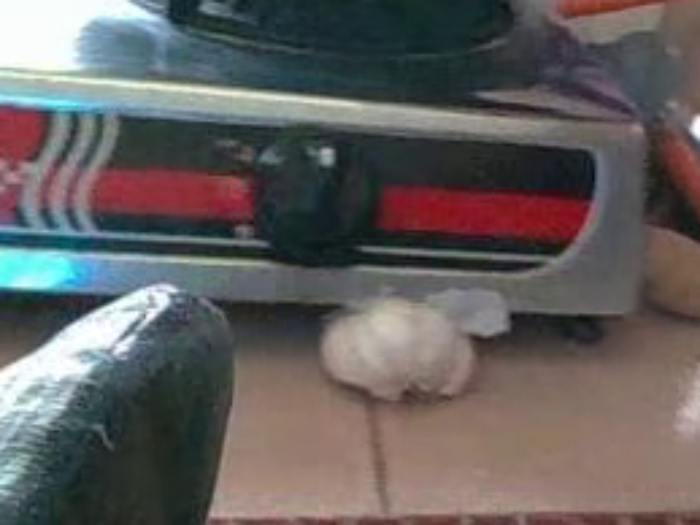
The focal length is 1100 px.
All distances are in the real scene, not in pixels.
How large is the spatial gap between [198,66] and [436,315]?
0.139 m

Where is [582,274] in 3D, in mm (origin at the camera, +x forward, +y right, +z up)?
(441, 96, -5)

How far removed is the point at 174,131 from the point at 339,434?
130 mm

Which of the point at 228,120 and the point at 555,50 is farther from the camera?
the point at 555,50

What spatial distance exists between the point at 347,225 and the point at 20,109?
0.127 metres

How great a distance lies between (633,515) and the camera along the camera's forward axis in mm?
374

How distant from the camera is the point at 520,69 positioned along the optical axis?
49.5 centimetres

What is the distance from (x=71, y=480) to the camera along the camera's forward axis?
0.230ft

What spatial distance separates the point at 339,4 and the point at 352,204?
11.4 centimetres

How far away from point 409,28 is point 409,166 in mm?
92

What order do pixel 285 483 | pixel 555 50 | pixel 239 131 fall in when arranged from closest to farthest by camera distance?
1. pixel 285 483
2. pixel 239 131
3. pixel 555 50

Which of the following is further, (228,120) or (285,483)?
(228,120)

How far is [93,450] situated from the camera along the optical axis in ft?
0.240

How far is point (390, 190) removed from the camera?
427mm

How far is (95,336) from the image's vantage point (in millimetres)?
88

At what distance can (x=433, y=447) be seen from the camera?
15.59 inches

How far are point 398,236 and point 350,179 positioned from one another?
0.103ft

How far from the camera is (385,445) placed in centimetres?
39.5

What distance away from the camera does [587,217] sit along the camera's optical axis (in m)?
0.441

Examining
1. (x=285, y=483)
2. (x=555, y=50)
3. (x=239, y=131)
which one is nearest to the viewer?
(x=285, y=483)

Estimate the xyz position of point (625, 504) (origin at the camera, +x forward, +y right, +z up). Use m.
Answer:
(0.379, 0.099, -0.086)

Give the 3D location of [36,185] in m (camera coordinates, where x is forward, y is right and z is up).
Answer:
(0.414, -0.113, 0.028)
